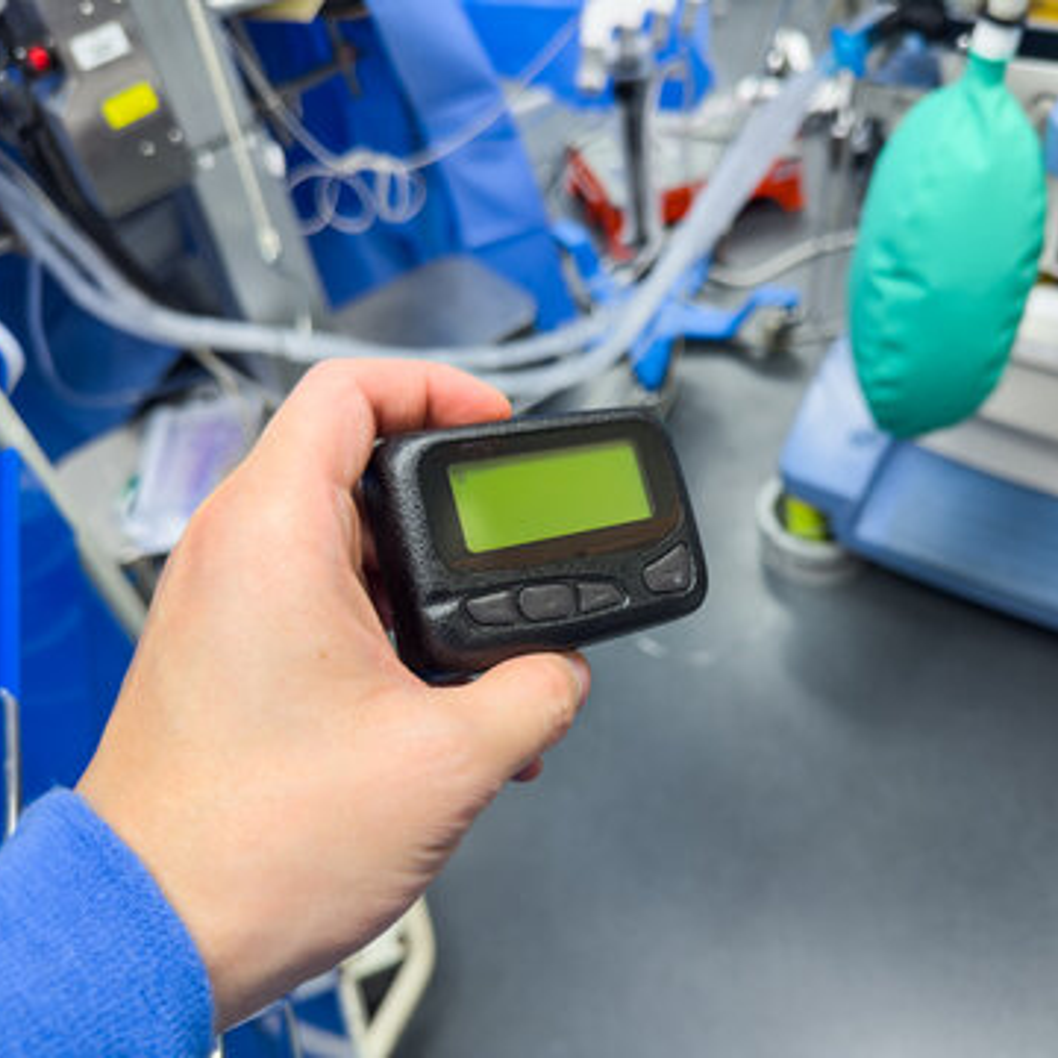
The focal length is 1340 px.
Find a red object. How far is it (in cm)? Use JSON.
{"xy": [671, 198], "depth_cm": 171.9}
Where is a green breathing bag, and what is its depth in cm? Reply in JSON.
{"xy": [947, 254], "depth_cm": 92.7}
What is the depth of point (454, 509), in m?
0.673
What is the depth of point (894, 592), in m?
1.350
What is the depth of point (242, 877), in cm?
58.6
